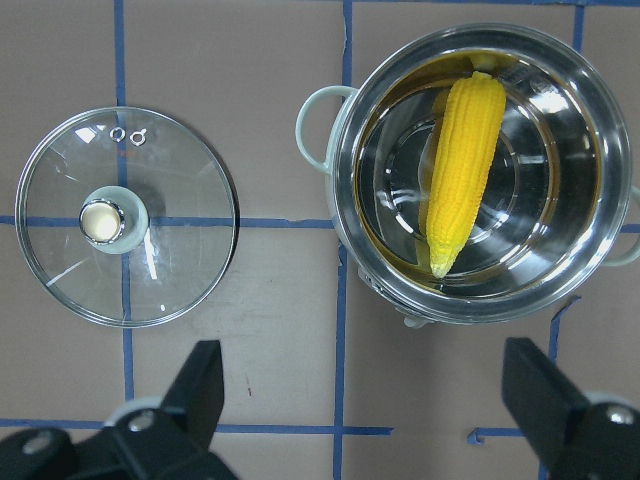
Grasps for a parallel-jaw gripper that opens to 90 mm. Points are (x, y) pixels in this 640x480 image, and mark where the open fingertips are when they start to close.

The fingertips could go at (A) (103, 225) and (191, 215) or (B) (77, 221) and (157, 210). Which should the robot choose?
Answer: B

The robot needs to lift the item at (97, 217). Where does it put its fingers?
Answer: [[84, 184], [149, 247]]

